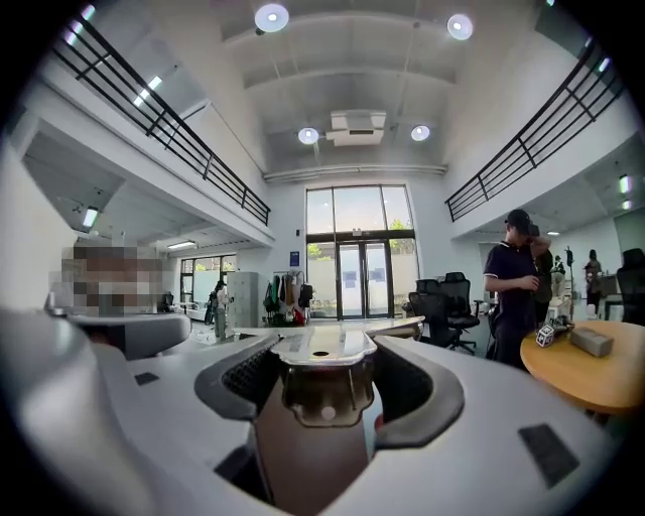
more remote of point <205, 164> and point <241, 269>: Point <241, 269>
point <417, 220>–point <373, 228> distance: 1.45 m
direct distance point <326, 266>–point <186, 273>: 5.92 m
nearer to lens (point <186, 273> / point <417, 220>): Point <417, 220>
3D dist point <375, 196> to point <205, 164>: 4.82 m
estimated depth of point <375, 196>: 4.84 m
